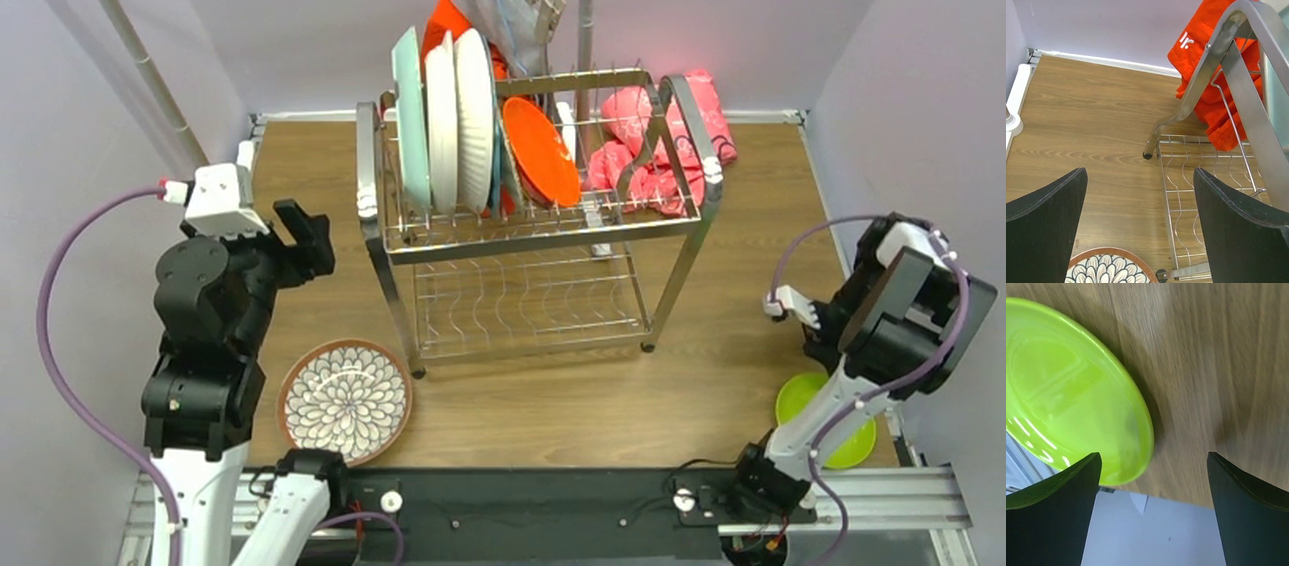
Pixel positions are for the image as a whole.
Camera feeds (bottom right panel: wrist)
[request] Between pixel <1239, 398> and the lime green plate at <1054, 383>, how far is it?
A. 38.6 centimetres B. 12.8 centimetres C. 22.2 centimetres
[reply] B
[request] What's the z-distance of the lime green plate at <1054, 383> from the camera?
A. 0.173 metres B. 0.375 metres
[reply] A
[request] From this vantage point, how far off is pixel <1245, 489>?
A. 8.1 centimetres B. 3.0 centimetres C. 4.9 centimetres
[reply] A
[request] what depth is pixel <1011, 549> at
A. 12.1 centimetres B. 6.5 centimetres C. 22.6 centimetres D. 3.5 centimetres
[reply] B
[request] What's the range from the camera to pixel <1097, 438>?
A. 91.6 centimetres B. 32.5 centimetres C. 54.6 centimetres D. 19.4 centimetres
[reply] D
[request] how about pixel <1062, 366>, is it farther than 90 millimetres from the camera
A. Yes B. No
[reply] A
